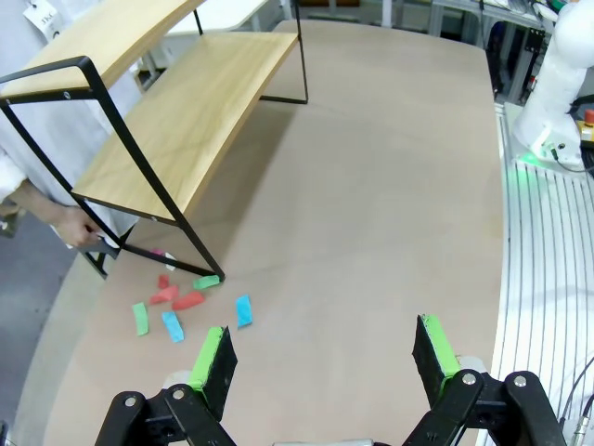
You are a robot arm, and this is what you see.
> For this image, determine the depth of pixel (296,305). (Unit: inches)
17.7 inches
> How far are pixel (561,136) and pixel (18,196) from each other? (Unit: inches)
49.6 inches
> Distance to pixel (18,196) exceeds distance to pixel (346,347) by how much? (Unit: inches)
4.1 inches
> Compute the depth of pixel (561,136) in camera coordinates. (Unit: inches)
25.5 inches
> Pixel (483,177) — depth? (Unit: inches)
20.7 inches
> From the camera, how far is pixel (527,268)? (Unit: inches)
22.7 inches
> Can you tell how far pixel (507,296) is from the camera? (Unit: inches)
21.9 inches
